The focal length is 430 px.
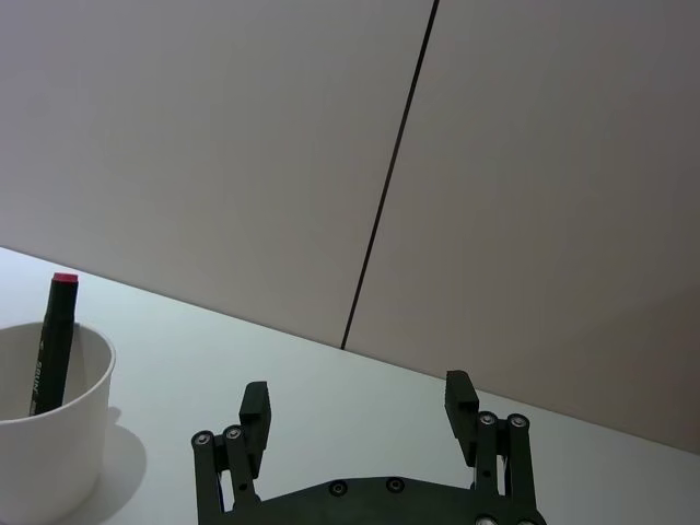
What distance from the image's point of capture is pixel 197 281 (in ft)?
1.931

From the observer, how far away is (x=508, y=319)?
533mm

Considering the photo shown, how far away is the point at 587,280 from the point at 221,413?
432 millimetres

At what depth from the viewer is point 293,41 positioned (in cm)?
44.5

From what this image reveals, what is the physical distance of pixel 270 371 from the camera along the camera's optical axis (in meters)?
0.519

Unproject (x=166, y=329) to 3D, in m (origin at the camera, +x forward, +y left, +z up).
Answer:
(0.543, 0.235, -0.085)

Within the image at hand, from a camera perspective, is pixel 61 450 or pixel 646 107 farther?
pixel 646 107

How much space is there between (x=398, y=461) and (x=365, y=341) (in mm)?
169

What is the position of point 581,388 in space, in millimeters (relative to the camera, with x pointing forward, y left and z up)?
(555, -298, -164)

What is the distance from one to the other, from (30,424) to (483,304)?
453 mm

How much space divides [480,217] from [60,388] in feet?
1.408

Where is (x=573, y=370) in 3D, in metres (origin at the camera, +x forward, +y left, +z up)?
(0.546, -0.283, -0.138)

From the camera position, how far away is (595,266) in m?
0.487

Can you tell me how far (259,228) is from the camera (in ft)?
1.771

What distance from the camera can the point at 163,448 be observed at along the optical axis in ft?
1.274

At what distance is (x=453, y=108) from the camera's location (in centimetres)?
44.6

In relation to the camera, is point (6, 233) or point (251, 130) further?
point (6, 233)

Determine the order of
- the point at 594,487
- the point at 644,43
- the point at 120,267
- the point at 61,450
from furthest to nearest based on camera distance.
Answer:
the point at 120,267
the point at 594,487
the point at 644,43
the point at 61,450

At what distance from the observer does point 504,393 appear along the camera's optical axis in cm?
57.7

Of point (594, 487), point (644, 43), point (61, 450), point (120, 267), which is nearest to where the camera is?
point (61, 450)

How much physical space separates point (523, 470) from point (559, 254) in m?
0.407

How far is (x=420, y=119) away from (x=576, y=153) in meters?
0.166

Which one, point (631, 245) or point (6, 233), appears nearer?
point (631, 245)
